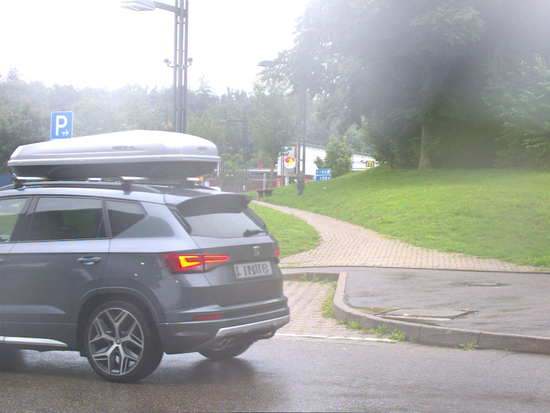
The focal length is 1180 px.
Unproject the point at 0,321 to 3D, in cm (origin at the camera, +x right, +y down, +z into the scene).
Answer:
(-227, 94, 973)

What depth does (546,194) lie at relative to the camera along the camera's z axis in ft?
105

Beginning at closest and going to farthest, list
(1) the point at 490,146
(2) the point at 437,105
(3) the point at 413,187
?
(3) the point at 413,187 → (2) the point at 437,105 → (1) the point at 490,146

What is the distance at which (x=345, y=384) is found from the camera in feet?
30.4

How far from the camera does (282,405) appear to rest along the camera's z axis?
8.49m

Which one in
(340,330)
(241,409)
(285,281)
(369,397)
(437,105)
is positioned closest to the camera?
(241,409)

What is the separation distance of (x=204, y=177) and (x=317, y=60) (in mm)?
35061

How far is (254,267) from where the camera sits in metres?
9.15

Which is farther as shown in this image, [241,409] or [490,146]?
[490,146]

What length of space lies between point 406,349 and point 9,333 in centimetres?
393

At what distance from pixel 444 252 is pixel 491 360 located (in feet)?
41.7

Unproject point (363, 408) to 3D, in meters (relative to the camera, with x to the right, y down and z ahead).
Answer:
(0.62, 1.41, 8.30)

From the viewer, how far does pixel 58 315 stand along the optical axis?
948 centimetres

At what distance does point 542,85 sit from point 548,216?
13.9m

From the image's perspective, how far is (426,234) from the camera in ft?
87.3

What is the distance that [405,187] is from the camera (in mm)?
39420

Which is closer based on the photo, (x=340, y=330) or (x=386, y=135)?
(x=340, y=330)

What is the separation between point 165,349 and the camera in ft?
29.7

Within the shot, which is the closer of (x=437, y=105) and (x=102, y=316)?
(x=102, y=316)

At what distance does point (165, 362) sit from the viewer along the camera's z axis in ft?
29.7

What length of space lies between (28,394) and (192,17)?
15053 mm

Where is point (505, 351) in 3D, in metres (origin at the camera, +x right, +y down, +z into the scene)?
(2.16, 1.34, 11.02)

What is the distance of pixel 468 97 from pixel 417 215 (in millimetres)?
17419
